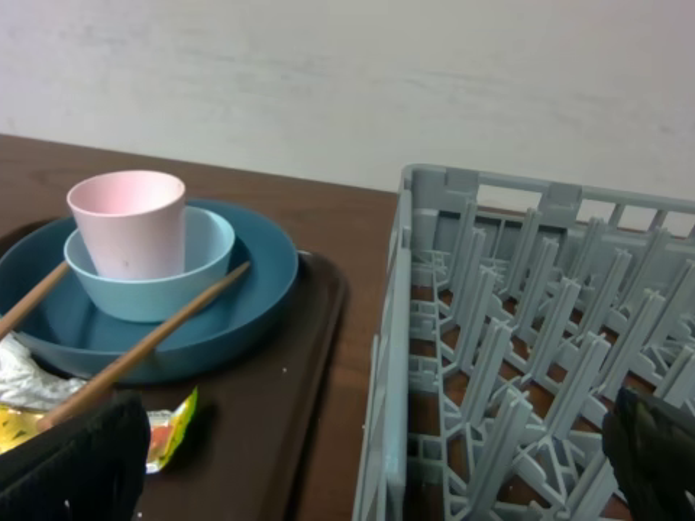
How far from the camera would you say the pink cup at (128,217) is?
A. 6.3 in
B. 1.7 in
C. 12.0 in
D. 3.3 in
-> C
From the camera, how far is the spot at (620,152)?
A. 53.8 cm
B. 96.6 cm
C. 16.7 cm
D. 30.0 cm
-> A
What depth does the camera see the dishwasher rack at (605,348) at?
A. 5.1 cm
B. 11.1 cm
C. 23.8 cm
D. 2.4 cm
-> C
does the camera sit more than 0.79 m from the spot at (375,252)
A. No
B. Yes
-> A
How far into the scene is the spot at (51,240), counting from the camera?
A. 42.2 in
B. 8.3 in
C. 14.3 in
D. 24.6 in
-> C
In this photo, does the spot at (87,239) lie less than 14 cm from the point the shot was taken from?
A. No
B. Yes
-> A
